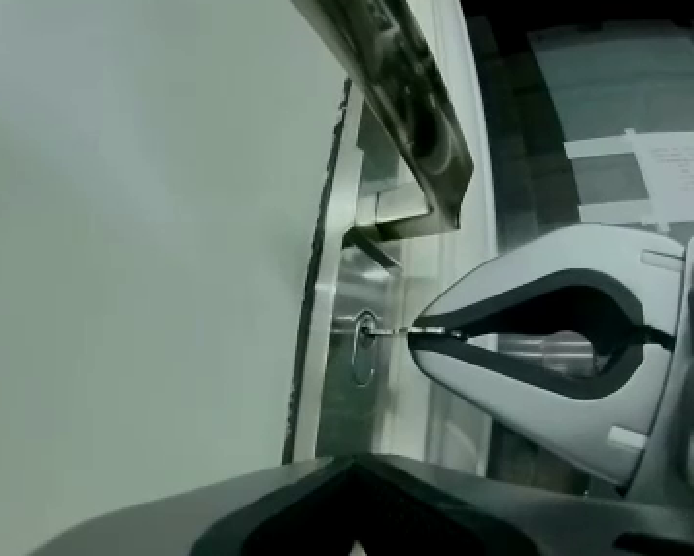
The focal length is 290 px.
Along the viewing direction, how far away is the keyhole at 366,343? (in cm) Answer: Its depth is about 14.6 cm.
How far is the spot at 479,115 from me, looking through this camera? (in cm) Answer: I'd say 33.0 cm.
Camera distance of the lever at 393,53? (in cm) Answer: 7.5 cm.
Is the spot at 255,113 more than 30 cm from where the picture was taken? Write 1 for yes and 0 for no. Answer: 0
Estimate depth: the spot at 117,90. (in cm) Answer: Depth: 6.9 cm.
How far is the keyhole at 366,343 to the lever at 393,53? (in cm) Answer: 12.2 cm or so.
